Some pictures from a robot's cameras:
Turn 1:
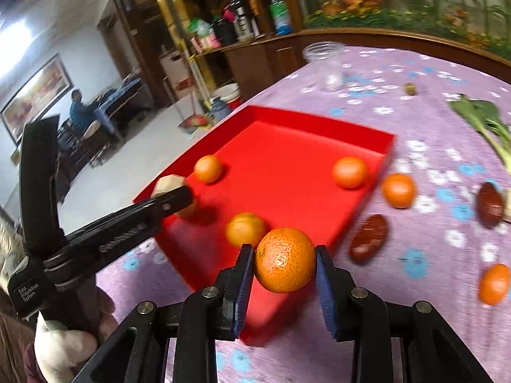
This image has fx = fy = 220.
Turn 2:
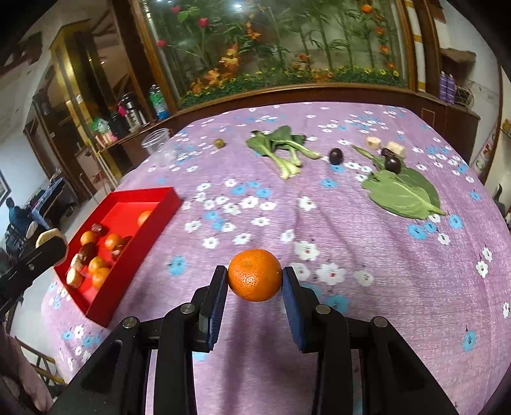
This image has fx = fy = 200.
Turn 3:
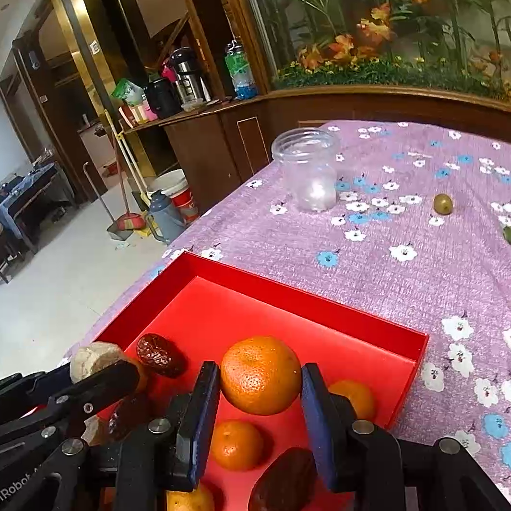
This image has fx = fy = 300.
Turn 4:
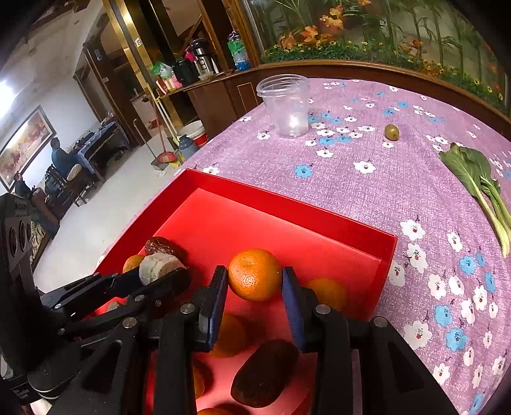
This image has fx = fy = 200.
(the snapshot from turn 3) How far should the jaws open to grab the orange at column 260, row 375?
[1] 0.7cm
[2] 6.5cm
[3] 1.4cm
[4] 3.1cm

4

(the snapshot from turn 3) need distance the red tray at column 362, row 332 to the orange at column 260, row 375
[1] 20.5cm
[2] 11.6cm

2

